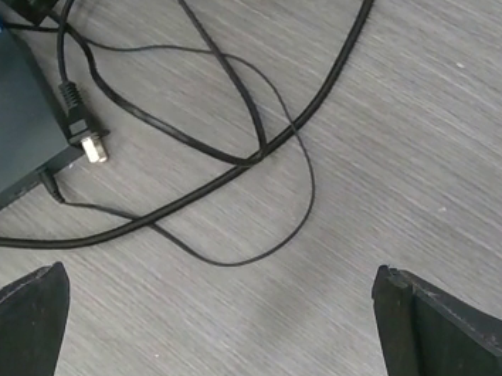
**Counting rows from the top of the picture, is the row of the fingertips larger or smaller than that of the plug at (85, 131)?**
larger

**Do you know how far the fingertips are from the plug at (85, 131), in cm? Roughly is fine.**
25

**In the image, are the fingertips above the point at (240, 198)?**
no

